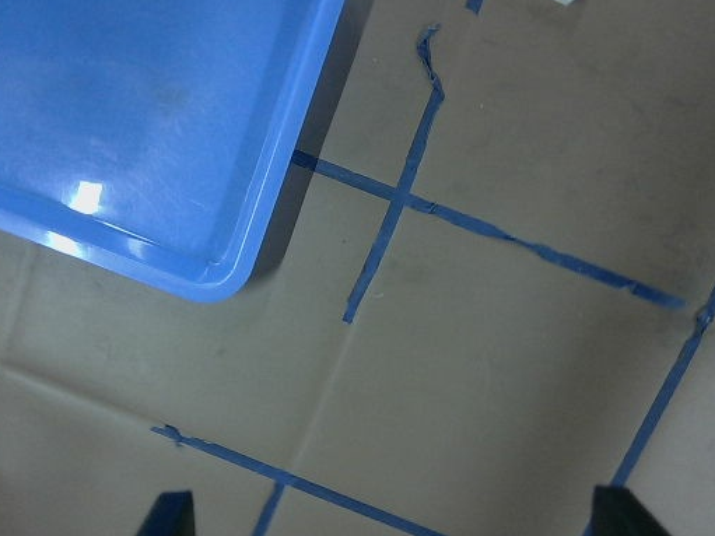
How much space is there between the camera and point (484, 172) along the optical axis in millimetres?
458

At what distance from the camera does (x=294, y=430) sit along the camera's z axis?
50.5 cm

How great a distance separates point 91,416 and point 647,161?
0.46m

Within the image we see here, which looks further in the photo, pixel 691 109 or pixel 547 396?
pixel 547 396

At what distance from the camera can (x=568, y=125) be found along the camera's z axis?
44.9cm

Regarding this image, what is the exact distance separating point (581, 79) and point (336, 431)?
0.31 m

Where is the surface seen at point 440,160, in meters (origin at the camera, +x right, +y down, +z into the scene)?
(0.058, -0.076, 0.458)

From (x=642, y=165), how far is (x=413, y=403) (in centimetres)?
23.8

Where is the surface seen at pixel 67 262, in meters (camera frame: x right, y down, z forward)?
(-0.220, -0.004, 0.488)

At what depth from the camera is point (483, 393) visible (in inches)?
19.29

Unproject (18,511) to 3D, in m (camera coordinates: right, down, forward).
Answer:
(-0.282, 0.203, 0.533)

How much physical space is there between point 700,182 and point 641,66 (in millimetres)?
91

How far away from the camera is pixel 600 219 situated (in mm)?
460

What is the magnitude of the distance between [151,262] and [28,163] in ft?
0.40

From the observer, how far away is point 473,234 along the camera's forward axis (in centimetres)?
46.7

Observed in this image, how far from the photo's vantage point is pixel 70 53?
1.502ft

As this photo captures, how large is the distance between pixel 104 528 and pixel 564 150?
468 millimetres

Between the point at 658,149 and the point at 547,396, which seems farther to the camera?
the point at 547,396

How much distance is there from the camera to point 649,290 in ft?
1.54

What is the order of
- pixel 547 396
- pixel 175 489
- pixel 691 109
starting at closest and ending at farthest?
pixel 691 109
pixel 547 396
pixel 175 489

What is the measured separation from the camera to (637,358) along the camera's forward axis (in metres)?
0.48

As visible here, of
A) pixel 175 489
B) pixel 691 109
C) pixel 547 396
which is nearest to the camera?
pixel 691 109

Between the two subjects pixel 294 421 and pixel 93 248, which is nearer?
pixel 93 248
